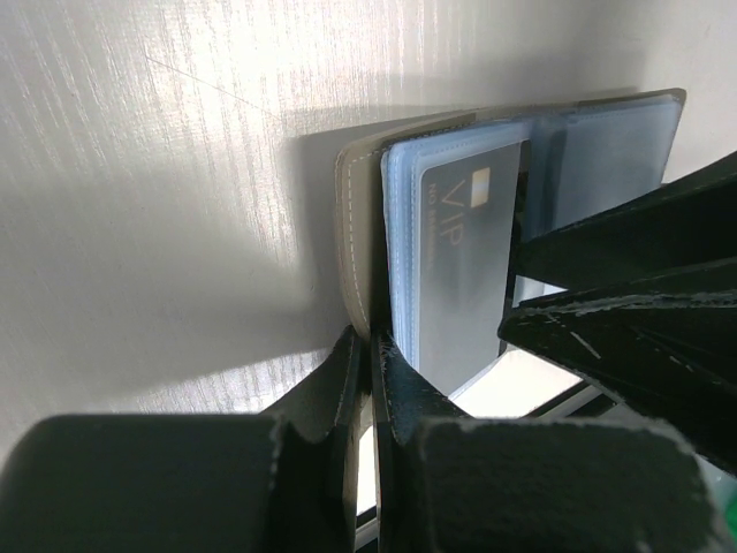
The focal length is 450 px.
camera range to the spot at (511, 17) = 14 cm.
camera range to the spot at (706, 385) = 12 cm.
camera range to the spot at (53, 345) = 11 cm.
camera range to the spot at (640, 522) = 3 cm.
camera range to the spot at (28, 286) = 10 cm.
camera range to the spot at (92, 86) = 9 cm.
